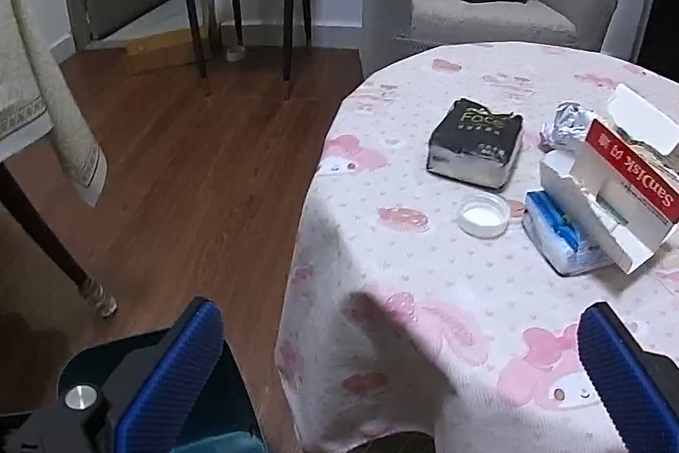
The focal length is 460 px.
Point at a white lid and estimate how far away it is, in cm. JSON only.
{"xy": [482, 215], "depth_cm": 26.6}
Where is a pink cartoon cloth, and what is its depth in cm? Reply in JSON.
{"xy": [411, 325], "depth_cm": 20.6}
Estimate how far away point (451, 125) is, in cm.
31.0
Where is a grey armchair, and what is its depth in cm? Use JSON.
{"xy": [408, 18], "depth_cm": 112.2}
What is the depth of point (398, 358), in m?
0.23
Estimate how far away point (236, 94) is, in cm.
146.8
